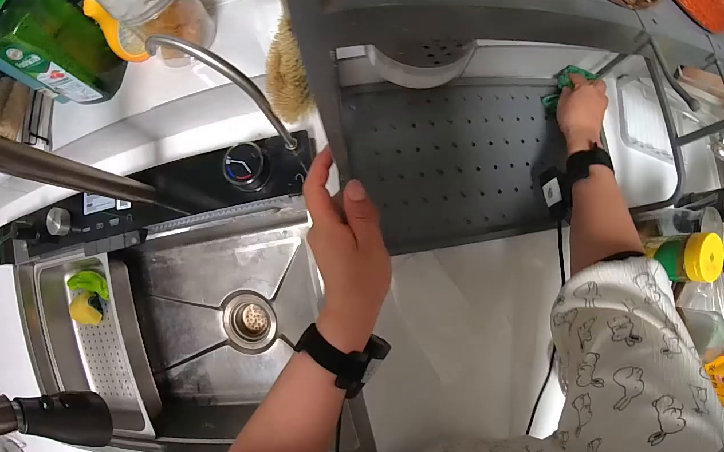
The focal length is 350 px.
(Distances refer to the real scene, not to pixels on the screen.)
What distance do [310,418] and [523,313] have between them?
32.5 cm

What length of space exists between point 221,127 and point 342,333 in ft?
1.047

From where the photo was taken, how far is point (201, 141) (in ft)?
1.432

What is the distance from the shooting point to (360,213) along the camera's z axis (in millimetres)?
263

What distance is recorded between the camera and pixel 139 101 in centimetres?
35.8

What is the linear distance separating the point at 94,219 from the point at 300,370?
0.385 meters

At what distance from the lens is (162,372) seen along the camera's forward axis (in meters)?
0.623

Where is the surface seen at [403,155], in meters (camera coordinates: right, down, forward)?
(0.052, -0.089, 0.433)

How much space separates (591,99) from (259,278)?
61.2 cm

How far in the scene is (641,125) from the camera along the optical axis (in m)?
0.455

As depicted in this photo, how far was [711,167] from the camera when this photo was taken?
45.2 centimetres

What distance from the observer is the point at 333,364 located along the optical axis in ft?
0.905

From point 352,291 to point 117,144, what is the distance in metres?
0.437

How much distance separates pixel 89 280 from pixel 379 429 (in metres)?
0.610

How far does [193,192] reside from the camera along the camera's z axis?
1207 mm

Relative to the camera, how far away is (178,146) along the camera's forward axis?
1.442 feet

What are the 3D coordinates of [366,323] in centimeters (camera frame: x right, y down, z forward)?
(0.3, 8.1, 28.3)

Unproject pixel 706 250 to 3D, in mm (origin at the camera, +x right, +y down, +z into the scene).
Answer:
(345, 26, 223)
